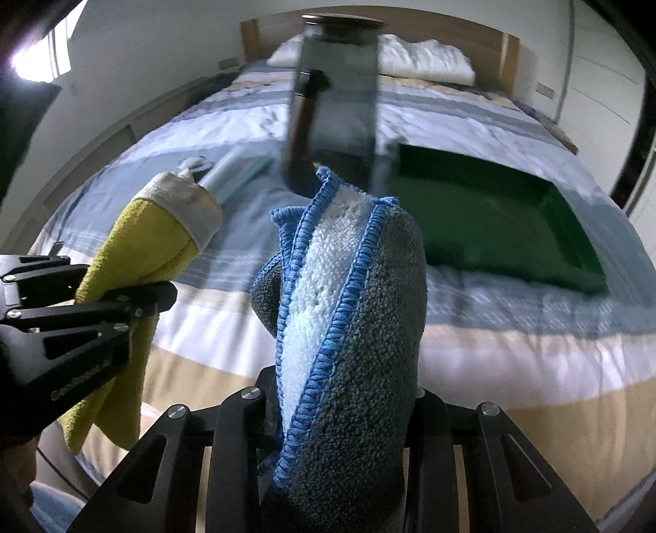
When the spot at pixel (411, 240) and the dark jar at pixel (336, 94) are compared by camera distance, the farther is the dark jar at pixel (336, 94).
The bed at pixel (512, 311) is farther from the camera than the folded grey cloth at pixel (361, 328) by 15.4 centimeters.
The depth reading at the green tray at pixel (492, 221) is 30.0 centimeters.
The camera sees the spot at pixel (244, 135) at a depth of 49.2 centimeters.
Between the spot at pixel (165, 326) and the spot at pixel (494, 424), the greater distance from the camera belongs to the spot at pixel (165, 326).
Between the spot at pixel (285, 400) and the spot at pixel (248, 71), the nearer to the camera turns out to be the spot at pixel (285, 400).
